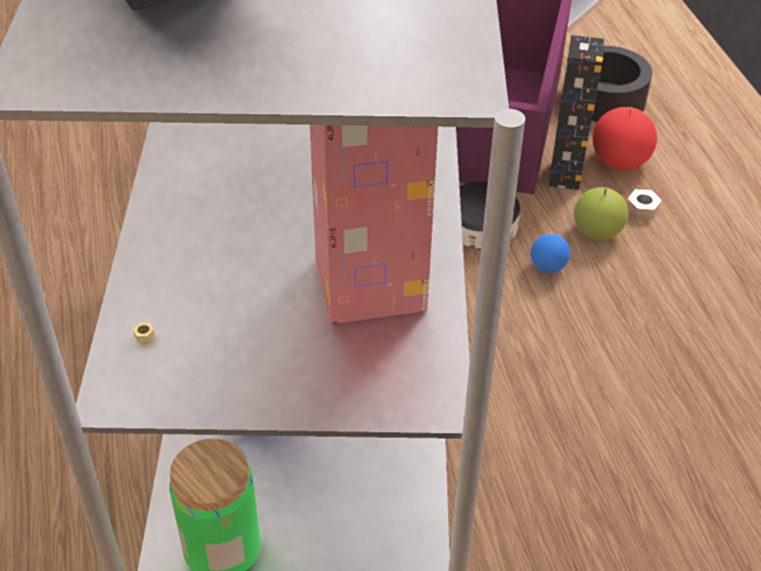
the box seen at column 575, row 110 distance to camera (centimetres): 123.9
3D distance between the surface at column 666, row 60 and the surface at column 116, row 209 (centimetres): 76.6
the jar seen at column 215, row 506 camera depth (centimetres): 86.5
distance camera to the ball seen at column 550, row 253 (centimetres): 118.8
the surface at column 666, row 60 distance to camera (centimetres): 151.3
Euclidean the box seen at column 575, row 110–the nut seen at column 142, row 328 (centimetres): 63.4
lens-to-nut seen at column 142, row 328 distance (centimetres): 79.3
